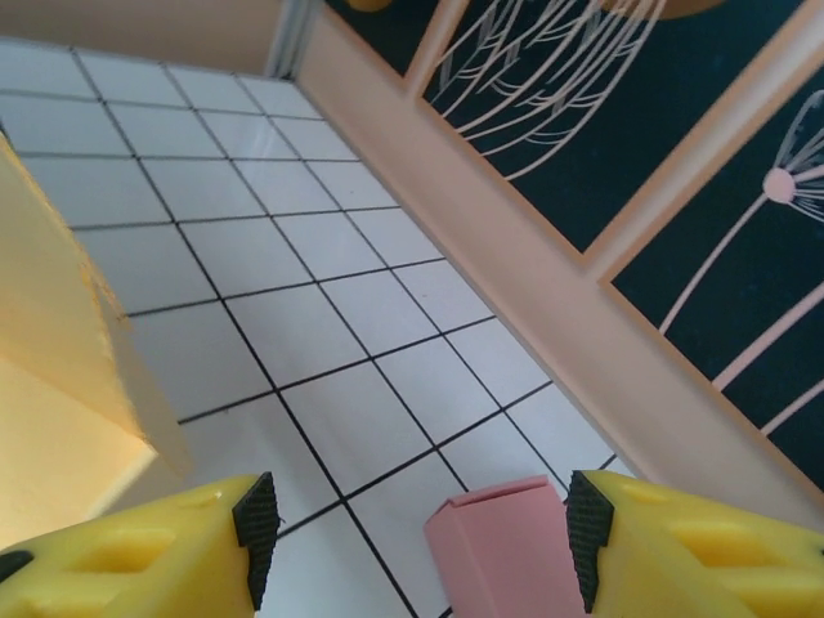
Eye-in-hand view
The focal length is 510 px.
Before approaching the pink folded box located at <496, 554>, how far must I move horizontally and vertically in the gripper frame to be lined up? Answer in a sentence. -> The sideways and vertical offset from the gripper's axis to the pink folded box located at <496, 554> is 54 mm to the right and 222 mm down.
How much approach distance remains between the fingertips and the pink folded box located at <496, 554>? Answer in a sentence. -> The pink folded box located at <496, 554> lies ahead of the gripper tips, along the gripper axis, by 163 mm.
